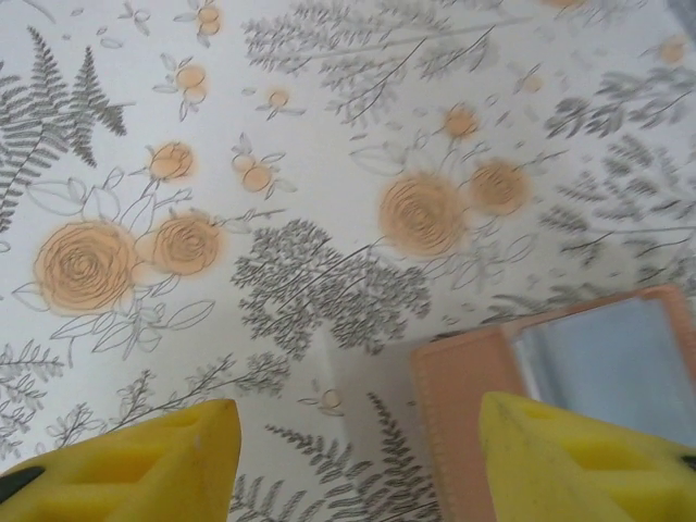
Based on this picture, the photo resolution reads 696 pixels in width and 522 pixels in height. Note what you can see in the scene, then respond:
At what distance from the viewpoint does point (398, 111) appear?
210 millimetres

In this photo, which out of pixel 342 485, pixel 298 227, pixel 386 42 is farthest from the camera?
pixel 386 42

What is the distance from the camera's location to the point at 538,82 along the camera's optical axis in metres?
0.22

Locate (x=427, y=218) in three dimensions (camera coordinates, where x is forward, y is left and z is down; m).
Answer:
(0.198, -0.036, -0.020)

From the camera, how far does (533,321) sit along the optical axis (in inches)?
7.52

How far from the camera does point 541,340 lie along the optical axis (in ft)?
0.62

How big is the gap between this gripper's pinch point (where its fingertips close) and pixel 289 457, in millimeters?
90

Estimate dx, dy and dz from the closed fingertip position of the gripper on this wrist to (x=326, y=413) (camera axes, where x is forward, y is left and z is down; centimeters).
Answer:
(8.0, 1.2, 2.8)

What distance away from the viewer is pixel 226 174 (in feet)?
0.63

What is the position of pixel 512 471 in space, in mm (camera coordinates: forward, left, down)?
(76, -29, 38)

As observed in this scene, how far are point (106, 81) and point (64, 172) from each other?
48mm

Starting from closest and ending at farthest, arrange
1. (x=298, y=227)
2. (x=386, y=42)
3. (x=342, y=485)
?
(x=342, y=485)
(x=298, y=227)
(x=386, y=42)

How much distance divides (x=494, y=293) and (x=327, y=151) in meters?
0.10

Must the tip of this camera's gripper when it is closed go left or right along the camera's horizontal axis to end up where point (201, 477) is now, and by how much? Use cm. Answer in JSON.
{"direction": "left", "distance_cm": 2.8}

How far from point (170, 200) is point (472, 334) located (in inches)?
5.72

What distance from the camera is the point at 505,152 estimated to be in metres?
0.21

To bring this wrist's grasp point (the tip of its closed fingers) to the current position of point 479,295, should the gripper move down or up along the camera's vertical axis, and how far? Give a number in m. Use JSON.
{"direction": "up", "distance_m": 0.019}

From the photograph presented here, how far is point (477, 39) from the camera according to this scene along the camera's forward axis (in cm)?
22.5

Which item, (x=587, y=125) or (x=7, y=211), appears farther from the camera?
(x=587, y=125)

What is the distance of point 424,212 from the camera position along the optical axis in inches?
7.82

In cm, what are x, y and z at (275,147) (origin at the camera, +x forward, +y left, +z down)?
(19.8, 3.6, -5.4)

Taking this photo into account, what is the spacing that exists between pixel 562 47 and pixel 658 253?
0.399 feet

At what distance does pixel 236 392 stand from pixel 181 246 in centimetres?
6.6

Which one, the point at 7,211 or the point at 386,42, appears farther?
the point at 386,42

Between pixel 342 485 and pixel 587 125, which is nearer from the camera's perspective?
pixel 342 485

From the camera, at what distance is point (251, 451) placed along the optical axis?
6.58 inches

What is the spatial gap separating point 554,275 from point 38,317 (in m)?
0.23
